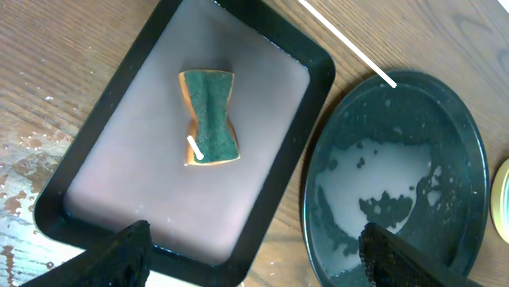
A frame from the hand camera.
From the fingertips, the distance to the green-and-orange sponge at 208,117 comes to 6.6 inches.
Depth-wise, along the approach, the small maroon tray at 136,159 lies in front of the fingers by 5.7 inches.
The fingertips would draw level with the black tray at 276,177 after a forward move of 6.7 inches.
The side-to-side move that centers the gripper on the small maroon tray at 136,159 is 4.5 inches to the left.
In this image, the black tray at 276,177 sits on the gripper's right.
